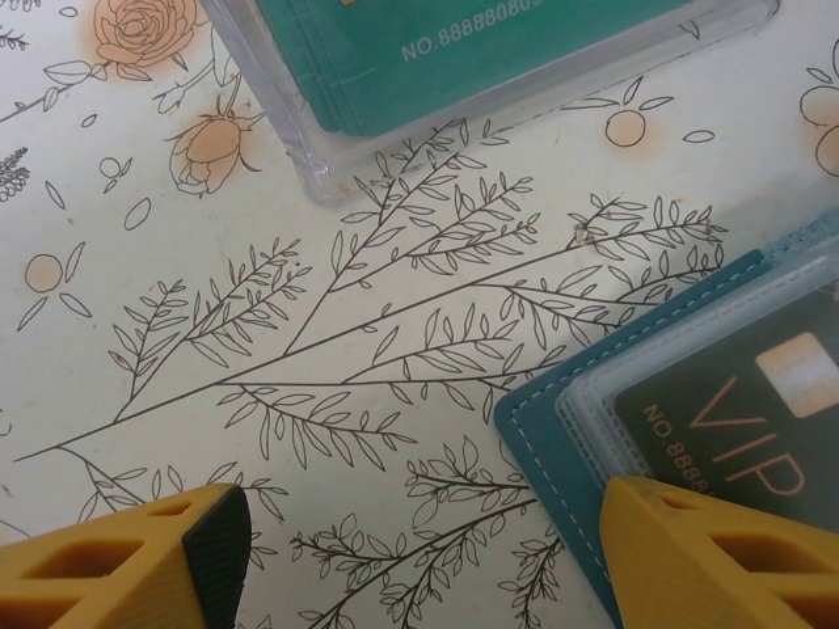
If this photo were placed immediately to the right of another photo, would the black VIP card located at x=736, y=425 be closer to the join than to this photo's outer edge? -> No
If the black VIP card located at x=736, y=425 drifted to the left in the image, would it gain clearance from the teal card located at x=391, y=62? -> No
